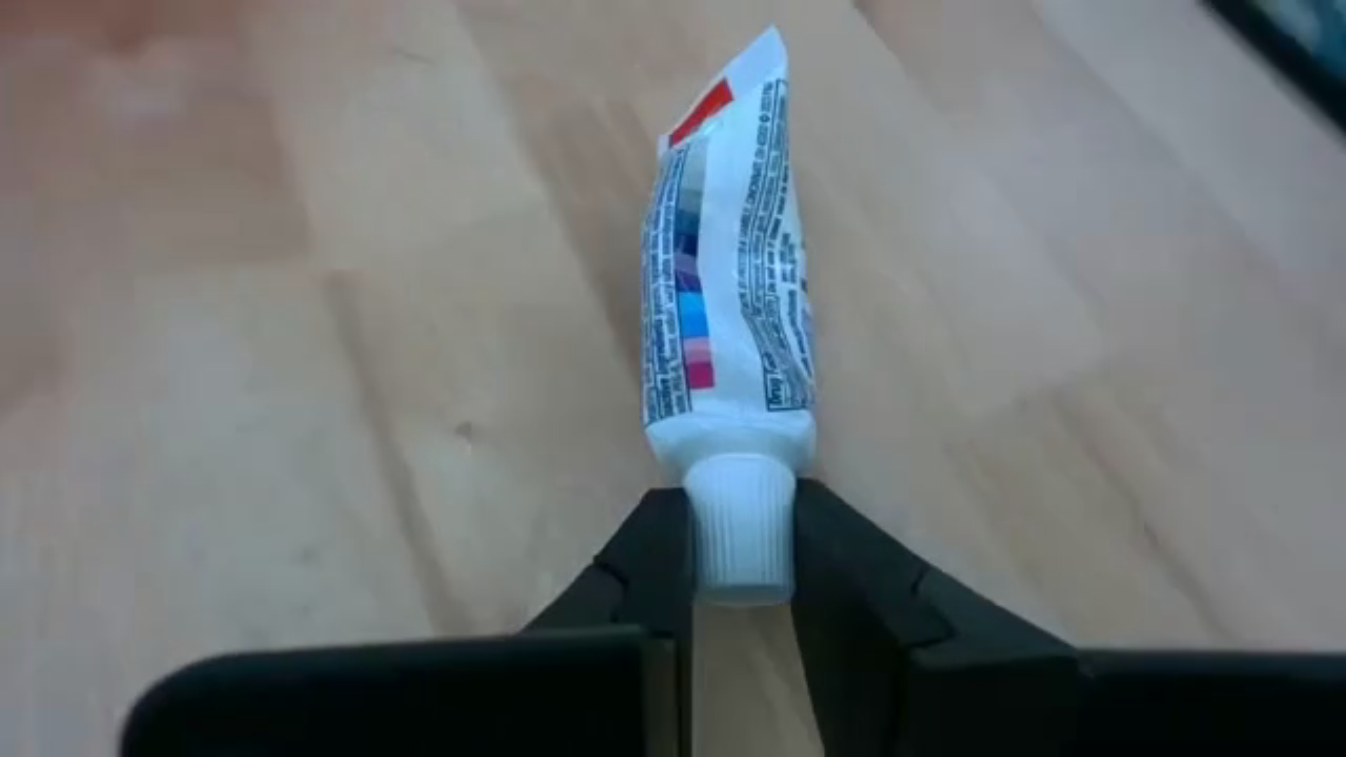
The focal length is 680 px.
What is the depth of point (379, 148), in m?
0.146
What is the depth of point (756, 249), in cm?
11.3
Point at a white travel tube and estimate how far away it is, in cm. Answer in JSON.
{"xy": [726, 329], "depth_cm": 10.7}
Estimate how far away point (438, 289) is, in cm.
13.3
